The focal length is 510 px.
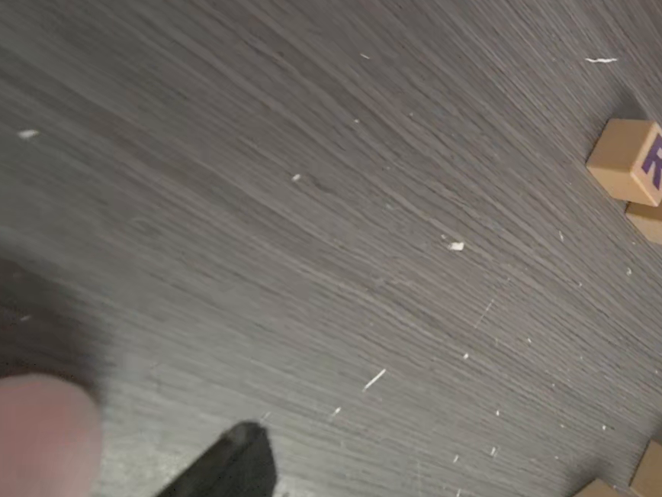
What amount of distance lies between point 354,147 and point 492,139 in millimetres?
63

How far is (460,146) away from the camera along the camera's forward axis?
8.03 inches

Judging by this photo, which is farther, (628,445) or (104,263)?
(628,445)

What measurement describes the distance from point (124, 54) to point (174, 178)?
0.115ft

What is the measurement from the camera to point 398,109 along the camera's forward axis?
0.628 ft

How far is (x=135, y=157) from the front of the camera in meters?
0.17

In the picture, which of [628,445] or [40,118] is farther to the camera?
[628,445]

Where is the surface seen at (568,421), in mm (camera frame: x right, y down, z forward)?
(125, 87, 262)

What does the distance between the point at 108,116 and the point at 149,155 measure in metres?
0.01

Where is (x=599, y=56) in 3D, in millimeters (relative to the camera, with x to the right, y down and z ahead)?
(131, -88, 221)

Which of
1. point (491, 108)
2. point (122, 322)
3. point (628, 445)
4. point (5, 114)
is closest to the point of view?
point (5, 114)

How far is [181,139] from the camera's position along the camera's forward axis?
17.1cm

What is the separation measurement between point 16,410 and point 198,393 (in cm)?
5.5

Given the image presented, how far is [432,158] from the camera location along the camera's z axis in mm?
201

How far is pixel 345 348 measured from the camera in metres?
0.21

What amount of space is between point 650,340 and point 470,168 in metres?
0.17

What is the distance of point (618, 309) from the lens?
0.858ft

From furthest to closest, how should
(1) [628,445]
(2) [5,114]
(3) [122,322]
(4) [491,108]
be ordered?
(1) [628,445]
(4) [491,108]
(3) [122,322]
(2) [5,114]

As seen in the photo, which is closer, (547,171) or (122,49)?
(122,49)

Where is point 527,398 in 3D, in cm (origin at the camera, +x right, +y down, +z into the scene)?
(9.6, 6.9, 24.7)

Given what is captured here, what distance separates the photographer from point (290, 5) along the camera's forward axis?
0.17 m

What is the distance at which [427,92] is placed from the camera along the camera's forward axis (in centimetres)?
19.4

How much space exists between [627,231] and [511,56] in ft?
0.40
